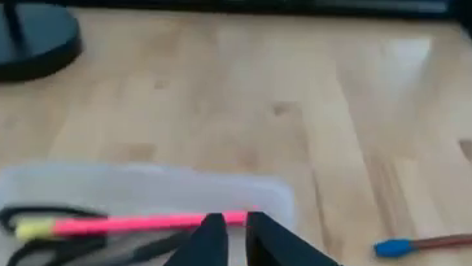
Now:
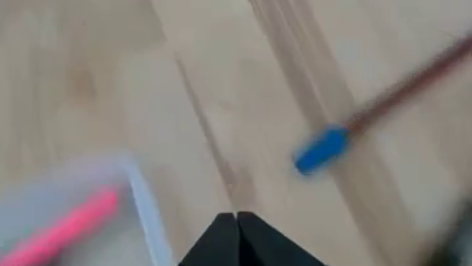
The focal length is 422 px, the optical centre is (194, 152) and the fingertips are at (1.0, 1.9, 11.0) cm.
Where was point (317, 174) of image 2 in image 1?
[385, 263]
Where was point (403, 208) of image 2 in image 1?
out of view
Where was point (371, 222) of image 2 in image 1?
out of view
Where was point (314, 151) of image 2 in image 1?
[388, 247]
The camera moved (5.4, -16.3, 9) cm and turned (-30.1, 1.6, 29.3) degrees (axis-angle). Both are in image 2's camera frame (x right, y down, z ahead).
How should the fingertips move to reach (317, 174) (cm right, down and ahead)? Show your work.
In image 1: (385, 263)
Lens distortion: small
Without the rotation = (385, 263) rotated by (30.1, -1.6, -29.3) degrees = (355, -67)
Shift in y = -67 - 174 = -241 px
Pixels from centre = -67 - 152 = -219 px
Depth = (focal length × move down - pixels from centre × move ahead) / shift = (422 × (-16.3) - (-219) × 9) / (-241) = (-6878.6 - (-1971)) / (-241) = -4907.6 / (-241) = 20.4 cm
Right of the camera = (x - centre x) × depth / focal length = (317 - 194) × 20.4 / 422 = 5.9 cm
Down from the camera = (y - centre y) × depth / focal length = (174 - 152) × 20.4 / 422 = 1.1 cm
From the fingertips = (right, down, depth) - fingertips = (5.9, 1.1, 20.4) - (1.0, 1.9, 11.0) = (4.9, -0.8, 9.4) cm
Is that point where the fingertips would close? no
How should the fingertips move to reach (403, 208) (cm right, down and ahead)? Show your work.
In image 1: out of view, so can't triangulate
Estimated depth ≈ 18.9 cm
Right of the camera = (x - centre x) × depth / focal length = (403 - 194) × 18.9 / 422 = 9.4 cm
Down from the camera = (y - centre y) × depth / focal length = (208 - 152) × 18.9 / 422 = 2.5 cm
From the fingertips = (right, down, depth) - fingertips = (9.4, 2.5, 18.9) - (1.0, 1.9, 11.0) = (8.4, 0.6, 7.9) cm
Is that point where the fingertips would close? no
